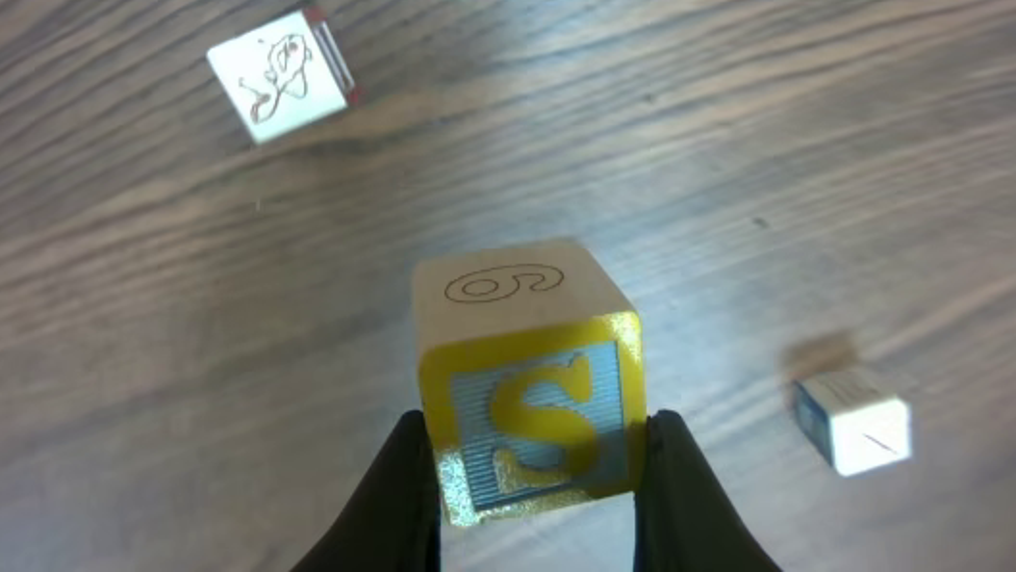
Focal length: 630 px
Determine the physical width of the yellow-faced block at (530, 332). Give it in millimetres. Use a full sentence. To fit around the yellow-faced block at (530, 332), the fingers should spread 29 millimetres.
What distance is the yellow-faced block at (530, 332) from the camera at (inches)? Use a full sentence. The camera is separated from the yellow-faced block at (530, 332) by 3.2 inches.
